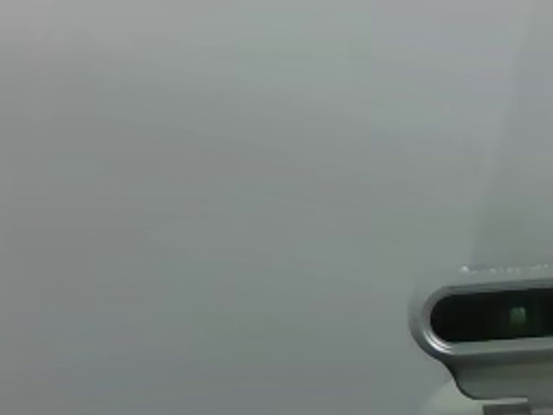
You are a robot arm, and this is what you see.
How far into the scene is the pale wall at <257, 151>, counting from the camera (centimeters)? The camera is 87.5 cm from the pale wall at <257, 151>.
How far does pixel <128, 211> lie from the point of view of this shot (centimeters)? Depth: 87.8 cm.
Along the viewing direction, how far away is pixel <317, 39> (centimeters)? 87.2 cm from the camera.
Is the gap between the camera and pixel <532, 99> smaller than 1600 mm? Yep
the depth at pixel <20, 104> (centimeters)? It's 87.5 cm away.
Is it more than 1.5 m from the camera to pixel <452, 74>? Nope
